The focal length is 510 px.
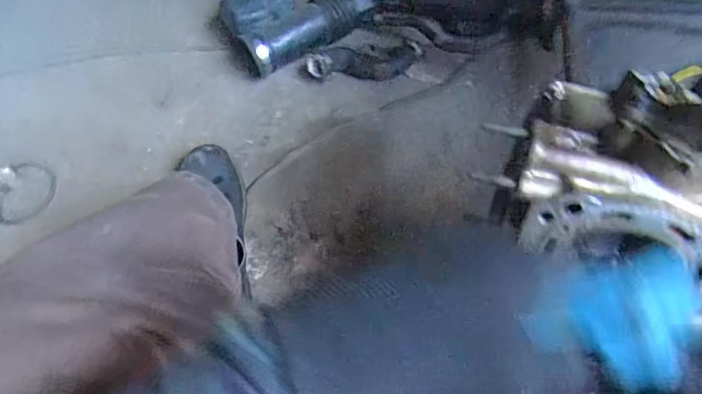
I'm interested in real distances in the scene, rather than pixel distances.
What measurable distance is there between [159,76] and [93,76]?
0.402 feet

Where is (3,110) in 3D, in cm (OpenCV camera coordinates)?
(-62.5, -15.6, 91.5)

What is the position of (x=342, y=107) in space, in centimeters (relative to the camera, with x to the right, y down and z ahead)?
(-1.4, -15.4, 87.7)

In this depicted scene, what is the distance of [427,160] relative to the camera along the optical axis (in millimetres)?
815

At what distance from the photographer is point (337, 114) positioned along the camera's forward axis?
0.873m

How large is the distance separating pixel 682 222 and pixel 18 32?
1.158m

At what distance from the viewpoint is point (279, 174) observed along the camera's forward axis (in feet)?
2.715

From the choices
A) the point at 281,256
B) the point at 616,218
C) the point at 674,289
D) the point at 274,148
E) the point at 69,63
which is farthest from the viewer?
the point at 69,63

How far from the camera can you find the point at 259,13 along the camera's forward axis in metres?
0.897

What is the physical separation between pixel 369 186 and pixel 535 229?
1.545ft

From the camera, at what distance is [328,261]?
2.467ft

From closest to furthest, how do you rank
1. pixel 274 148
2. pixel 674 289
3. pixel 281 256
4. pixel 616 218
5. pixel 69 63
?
pixel 674 289 < pixel 616 218 < pixel 281 256 < pixel 274 148 < pixel 69 63

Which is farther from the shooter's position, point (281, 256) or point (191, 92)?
point (191, 92)

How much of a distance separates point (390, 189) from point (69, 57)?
66.9cm

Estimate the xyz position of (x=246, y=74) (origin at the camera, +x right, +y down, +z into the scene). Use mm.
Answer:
(-192, -226, 934)

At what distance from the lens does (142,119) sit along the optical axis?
0.887 m

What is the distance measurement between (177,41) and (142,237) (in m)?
0.671

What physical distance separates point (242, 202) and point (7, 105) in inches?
19.84

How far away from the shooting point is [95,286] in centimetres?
28.3

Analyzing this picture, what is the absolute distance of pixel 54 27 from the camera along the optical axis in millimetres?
1013

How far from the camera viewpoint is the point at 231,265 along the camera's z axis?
0.562 m

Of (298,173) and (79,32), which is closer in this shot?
(298,173)
